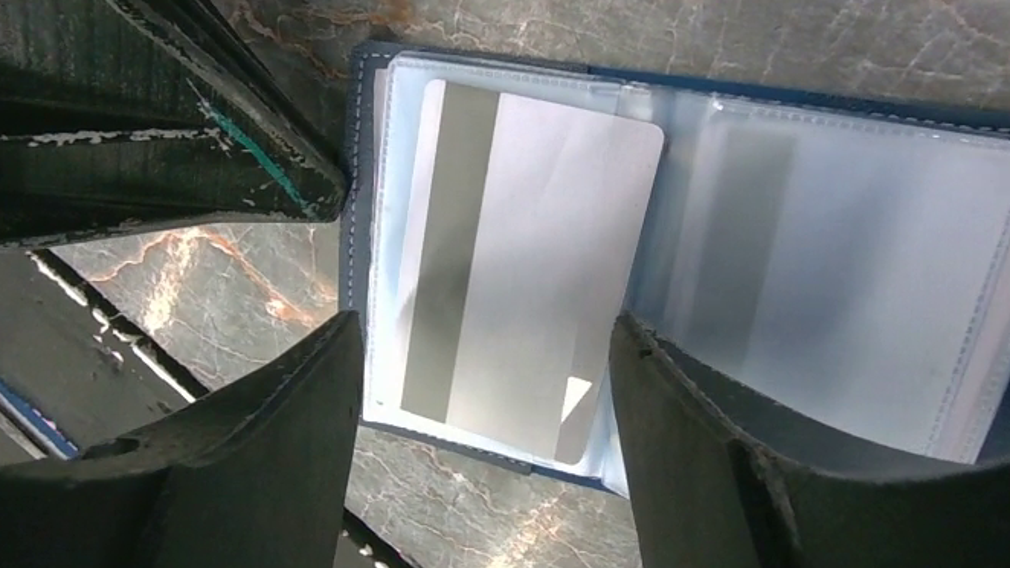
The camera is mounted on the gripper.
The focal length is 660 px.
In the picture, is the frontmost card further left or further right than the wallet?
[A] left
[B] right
A
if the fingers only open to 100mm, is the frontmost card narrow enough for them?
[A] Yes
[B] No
A
